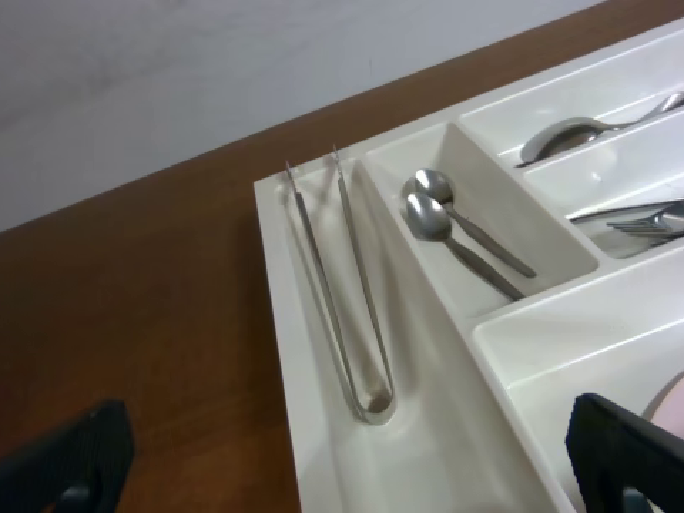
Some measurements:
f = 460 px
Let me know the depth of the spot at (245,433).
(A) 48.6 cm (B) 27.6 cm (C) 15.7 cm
(B)

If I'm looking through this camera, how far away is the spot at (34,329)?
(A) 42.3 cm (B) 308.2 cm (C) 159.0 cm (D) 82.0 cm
(A)

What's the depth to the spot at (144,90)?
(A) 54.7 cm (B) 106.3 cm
(A)

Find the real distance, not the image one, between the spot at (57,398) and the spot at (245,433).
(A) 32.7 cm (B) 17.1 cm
(B)

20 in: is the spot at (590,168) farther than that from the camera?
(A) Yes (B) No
(B)

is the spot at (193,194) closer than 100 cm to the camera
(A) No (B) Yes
(B)

